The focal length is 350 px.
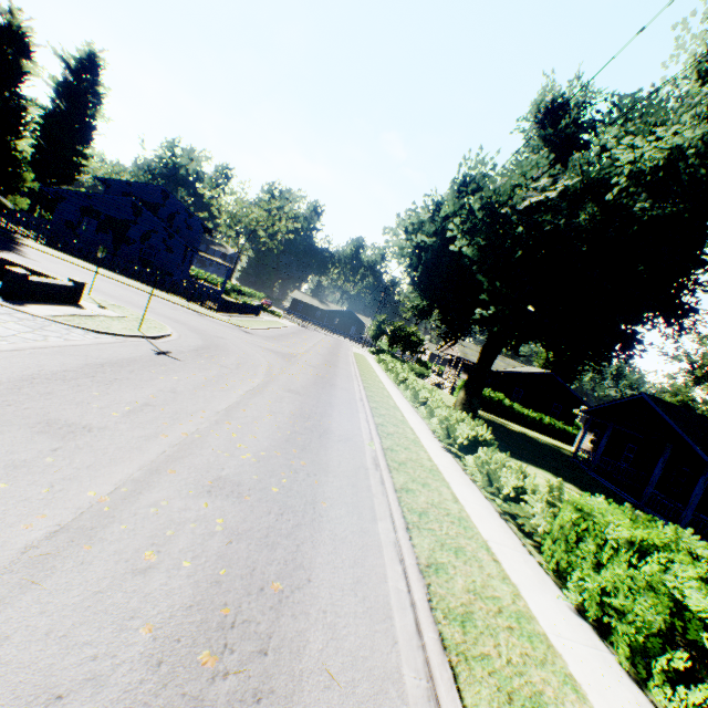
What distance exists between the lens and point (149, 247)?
42.4 meters

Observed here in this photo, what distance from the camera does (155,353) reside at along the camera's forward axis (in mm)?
11562

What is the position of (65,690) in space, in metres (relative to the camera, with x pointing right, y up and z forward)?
(-2.09, -2.45, 2.57)

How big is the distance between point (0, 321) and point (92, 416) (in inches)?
210

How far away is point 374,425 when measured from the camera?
13.2 m

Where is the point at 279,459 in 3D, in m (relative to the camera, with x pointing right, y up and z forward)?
(-1.60, -2.26, 7.57)

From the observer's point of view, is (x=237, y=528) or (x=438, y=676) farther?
(x=237, y=528)

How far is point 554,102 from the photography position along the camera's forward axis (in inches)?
818

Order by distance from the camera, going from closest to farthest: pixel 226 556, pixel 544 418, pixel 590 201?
1. pixel 226 556
2. pixel 590 201
3. pixel 544 418

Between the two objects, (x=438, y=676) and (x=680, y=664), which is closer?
(x=438, y=676)

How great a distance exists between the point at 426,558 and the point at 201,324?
18789 millimetres

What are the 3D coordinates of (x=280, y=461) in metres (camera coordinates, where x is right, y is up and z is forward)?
(-1.56, -2.28, 7.49)

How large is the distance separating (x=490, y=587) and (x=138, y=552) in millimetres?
5226

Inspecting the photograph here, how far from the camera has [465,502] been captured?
9070mm

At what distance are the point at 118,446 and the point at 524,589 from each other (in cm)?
729

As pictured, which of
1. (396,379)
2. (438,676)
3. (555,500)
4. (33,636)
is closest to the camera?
(33,636)

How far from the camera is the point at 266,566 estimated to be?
14.7 feet

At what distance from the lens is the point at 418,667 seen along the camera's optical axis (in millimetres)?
3936

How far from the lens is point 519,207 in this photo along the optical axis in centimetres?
1727

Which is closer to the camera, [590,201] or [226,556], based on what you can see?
[226,556]

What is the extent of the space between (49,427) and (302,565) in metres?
4.47

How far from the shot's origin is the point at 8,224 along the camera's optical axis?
28.0 m

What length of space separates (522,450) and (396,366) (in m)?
15.2
